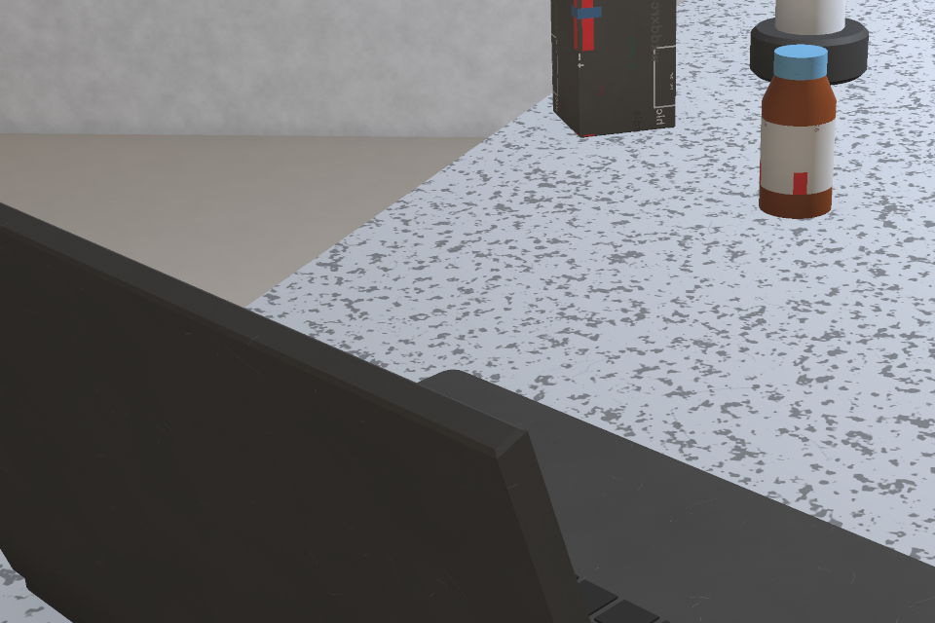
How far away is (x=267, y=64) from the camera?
3.53 meters

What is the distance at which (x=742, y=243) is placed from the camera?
92.7cm

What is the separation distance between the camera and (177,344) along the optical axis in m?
0.35

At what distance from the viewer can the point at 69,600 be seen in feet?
1.93

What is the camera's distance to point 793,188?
952mm

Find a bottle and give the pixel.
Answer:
[798,135]

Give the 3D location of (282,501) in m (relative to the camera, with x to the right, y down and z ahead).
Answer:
(-0.041, 0.043, 0.368)

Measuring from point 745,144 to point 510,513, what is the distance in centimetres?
83.5

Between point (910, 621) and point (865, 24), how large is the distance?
89.7 cm

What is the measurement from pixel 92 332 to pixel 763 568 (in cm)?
29.9

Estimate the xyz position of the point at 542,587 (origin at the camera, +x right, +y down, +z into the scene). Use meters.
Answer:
(0.014, 0.050, 0.298)

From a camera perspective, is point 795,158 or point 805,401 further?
point 795,158

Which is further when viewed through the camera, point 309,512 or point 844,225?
point 844,225

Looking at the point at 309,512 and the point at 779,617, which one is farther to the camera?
the point at 779,617

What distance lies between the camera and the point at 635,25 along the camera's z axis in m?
1.10

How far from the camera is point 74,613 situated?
1.956 ft

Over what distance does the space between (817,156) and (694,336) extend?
18.8cm

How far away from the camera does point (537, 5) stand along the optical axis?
11.097ft
